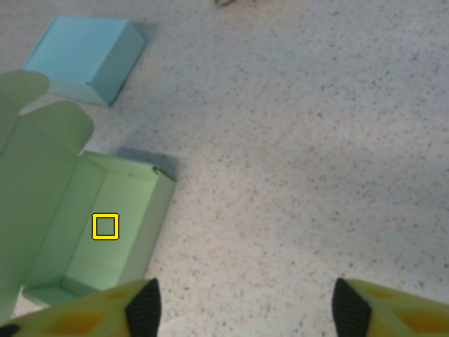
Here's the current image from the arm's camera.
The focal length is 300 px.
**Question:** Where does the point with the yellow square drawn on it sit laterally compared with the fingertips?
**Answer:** Left by 0.15 metres.

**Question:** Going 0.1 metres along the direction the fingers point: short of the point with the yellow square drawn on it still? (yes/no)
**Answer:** Yes.

